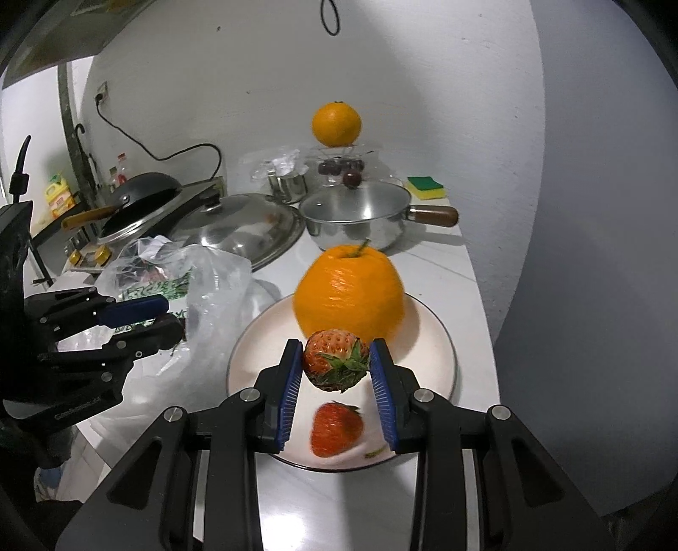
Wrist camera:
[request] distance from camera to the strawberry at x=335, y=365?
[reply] 110 mm
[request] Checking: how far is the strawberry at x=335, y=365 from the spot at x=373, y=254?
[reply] 110 mm
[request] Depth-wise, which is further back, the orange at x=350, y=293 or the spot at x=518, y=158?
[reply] The spot at x=518, y=158
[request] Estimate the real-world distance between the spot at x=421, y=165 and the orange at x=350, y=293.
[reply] 511 mm
